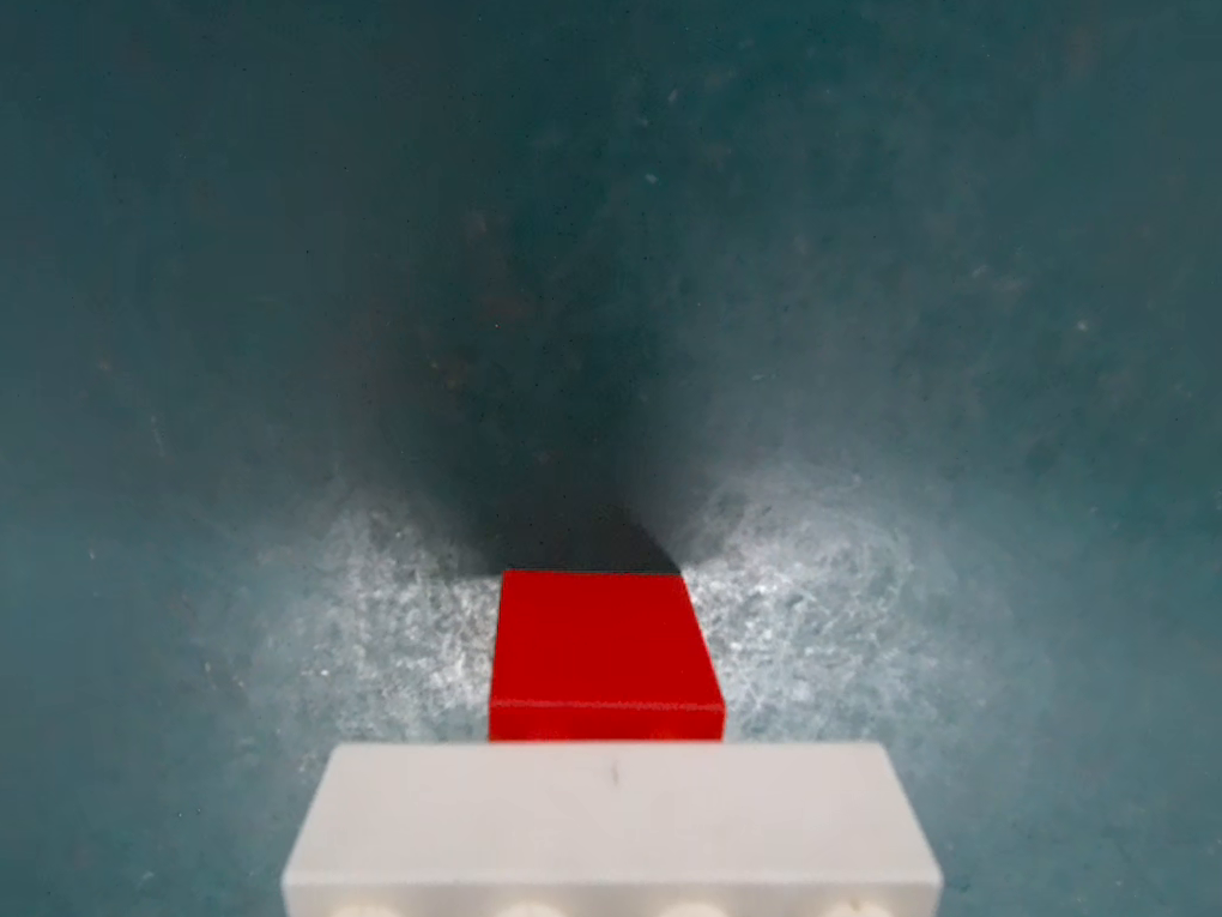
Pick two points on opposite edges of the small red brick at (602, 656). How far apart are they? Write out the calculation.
True size ≈ 3.1 cm
Endpoints: (494, 656), (709, 656)
Size in pixels = 709 − 494 = 215 px
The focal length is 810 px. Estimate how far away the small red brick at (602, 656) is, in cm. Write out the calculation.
Distance = focal length × true size / size in pixels = 810 × 3.1 / 215 = 11.7 cm
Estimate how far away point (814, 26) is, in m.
0.110
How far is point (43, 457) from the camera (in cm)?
12.6
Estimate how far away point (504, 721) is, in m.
0.103
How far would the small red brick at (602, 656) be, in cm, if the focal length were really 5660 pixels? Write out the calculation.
Distance = focal length × true size / size in pixels = 5660 × 3.1 / 215 = 81.6 cm
